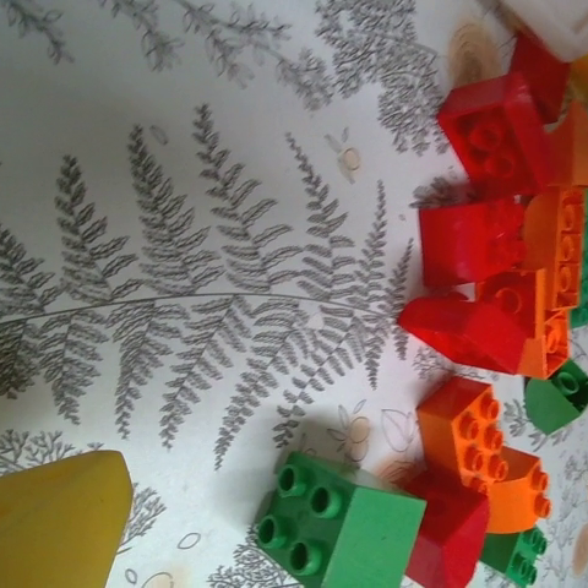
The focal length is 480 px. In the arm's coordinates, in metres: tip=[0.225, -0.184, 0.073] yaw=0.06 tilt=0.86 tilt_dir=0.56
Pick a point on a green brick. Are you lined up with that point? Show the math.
Green brick: at (341, 521)
Where the gripper would land if lowered straight down: (207, 404)
Offset right in the picture ≈ 0.023 m
Offset up in the picture ≈ -0.032 m
Picture right, in the arm's axes = (cos(yaw), sin(yaw)) = (cos(0.06), sin(0.06)) = (0.998, 0.060)
Picture up, in the arm's axes = (-sin(yaw), cos(yaw)) = (-0.060, 0.998)
Move = offset right * picture right + offset up * picture up = 0.023 * (0.998, 0.060) + (-0.032) * (-0.060, 0.998) = (0.025, -0.031) m
Goal = tip + move = (0.225, -0.184) + (0.025, -0.031) = (0.250, -0.215) m
Length of the move = sqrt(0.025^2 + (-0.031)^2) = 0.040 m
Lined up (within 0.02 m)? 0.040 >= 0.02, so no
